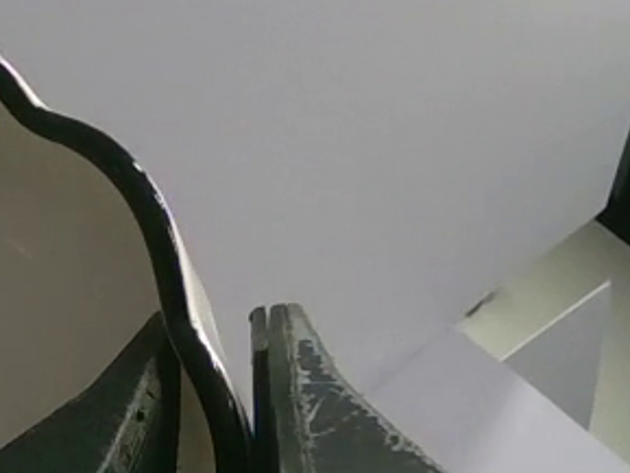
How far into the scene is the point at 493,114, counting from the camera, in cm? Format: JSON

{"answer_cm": 89.6}

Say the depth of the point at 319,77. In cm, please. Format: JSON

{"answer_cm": 68.0}

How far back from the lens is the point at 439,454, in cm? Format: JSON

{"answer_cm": 110.1}

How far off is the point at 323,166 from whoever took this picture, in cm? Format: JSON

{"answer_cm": 76.1}

